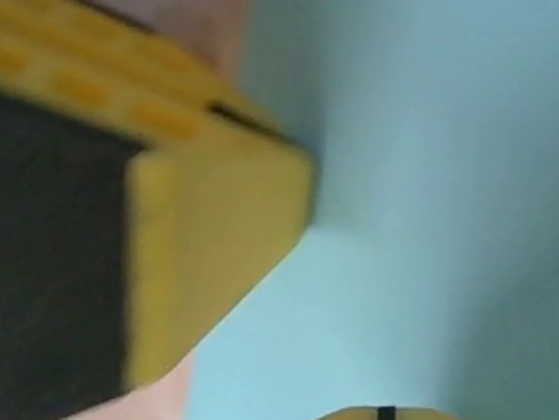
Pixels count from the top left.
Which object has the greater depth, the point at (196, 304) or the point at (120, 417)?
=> point at (120, 417)
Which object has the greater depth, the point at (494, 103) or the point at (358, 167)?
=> point at (358, 167)
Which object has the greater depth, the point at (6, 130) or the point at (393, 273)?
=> point at (393, 273)
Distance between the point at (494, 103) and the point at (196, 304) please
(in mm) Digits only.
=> 50
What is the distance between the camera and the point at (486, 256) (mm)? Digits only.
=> 106
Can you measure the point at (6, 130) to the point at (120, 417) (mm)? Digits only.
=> 119
